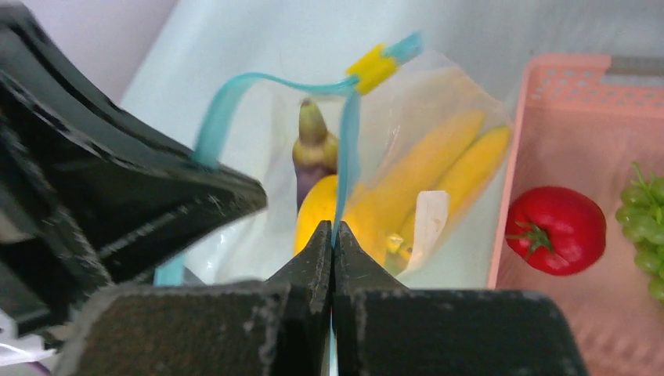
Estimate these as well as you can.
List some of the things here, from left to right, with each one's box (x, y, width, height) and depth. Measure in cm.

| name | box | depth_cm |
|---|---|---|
| pink plastic basket | [489, 55, 175, 321] | 35.5 |
| red tomato | [506, 186, 100, 90] | 28.9 |

